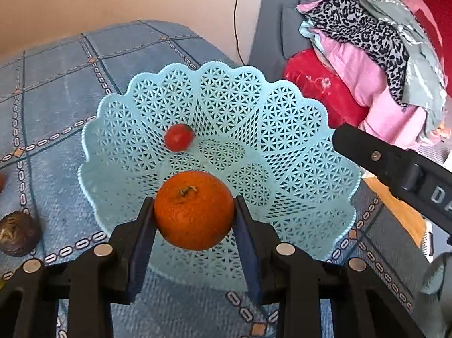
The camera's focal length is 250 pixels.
Prompt: To reach the tomato at column 180, row 135 starting at the dark brown fruit at column 18, row 230, which would be the wrong way to move in the image, right or left?
Response: left

Prompt: Which way, left or right in the camera view, would the tomato at column 180, row 135 need to slide to close the horizontal gap with the dark brown fruit at column 18, row 230?
Response: left

Prompt: With a gradient filter shading the upper part of the frame, which of the dark brown fruit at column 18, row 230 or the tomato at column 180, row 135 receives heavier shading?
Response: the tomato

Prompt: With two side-by-side cameras at this spot, which would have the smaller pixel offset between views: the tomato at column 180, row 135 or the dark brown fruit at column 18, row 230?
Response: the tomato

Prompt: With a dark bar growing down from the image's top, would the tomato at column 180, row 135 stay uncovered longer than the dark brown fruit at column 18, row 230?
Response: no

